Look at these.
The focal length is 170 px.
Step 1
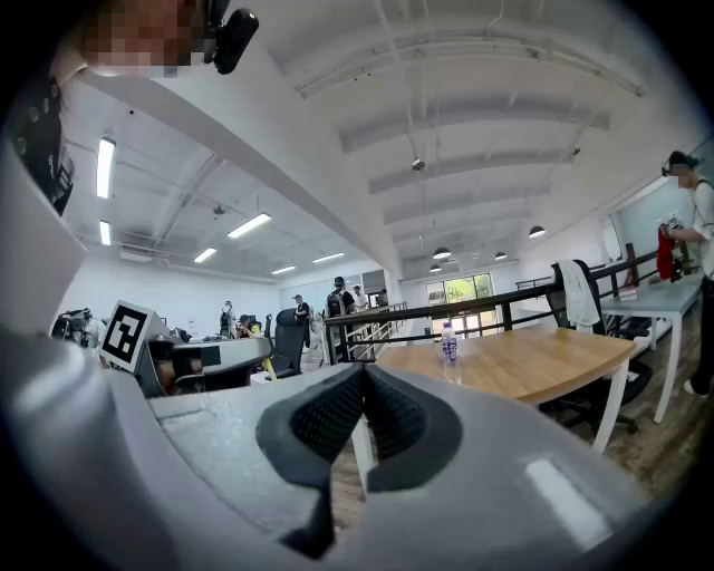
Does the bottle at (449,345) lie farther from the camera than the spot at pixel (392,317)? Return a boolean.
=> False
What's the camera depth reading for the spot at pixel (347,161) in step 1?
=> About 2.68 meters
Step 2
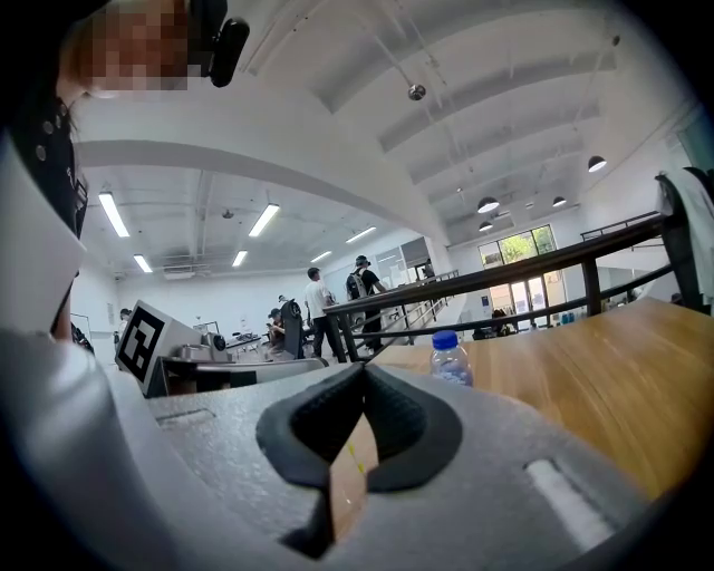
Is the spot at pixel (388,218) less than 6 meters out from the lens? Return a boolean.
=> True
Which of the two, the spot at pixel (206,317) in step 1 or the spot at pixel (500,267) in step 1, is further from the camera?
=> The spot at pixel (500,267) in step 1
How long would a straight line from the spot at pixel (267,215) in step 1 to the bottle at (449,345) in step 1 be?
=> About 3.34 meters
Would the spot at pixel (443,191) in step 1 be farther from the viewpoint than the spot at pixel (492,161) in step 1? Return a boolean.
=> True
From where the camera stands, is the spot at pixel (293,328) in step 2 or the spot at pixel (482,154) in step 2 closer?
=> The spot at pixel (293,328) in step 2
